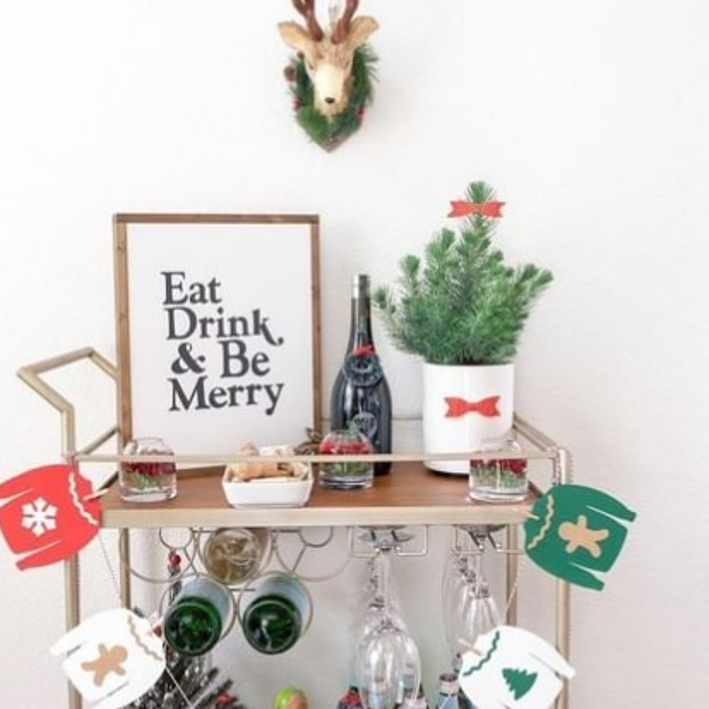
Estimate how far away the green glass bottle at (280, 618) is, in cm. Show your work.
Endpoints: (276, 571), (276, 656)
Actual size ≈ 11.0 cm
Size in the image = 656 - 571 = 85 px
Focal length ≈ 830 px
Distance from the camera = focal length · actual size / size in the image = 830 · 11.0 / 85 = 107.4 cm
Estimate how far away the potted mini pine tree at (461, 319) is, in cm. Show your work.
Endpoints: (470, 183), (469, 453)
Actual size ≈ 35.0 cm
Size in the image = √((470 - 469)² + (453 - 183)²) = 270 px
Distance from the camera = focal length · actual size / size in the image = 830 · 35.0 / 270 = 107.6 cm
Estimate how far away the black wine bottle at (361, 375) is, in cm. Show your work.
Endpoints: (364, 274), (364, 437)
Actual size ≈ 22.7 cm
Size in the image = 437 - 274 = 163 px
Distance from the camera = focal length · actual size / size in the image = 830 · 22.7 / 163 = 115.6 cm
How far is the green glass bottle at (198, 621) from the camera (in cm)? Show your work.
Endpoints: (198, 574), (198, 657)
Actual size ≈ 10.5 cm
Size in the image = 657 - 574 = 83 px
Distance from the camera = focal length · actual size / size in the image = 830 · 10.5 / 83 = 105.0 cm
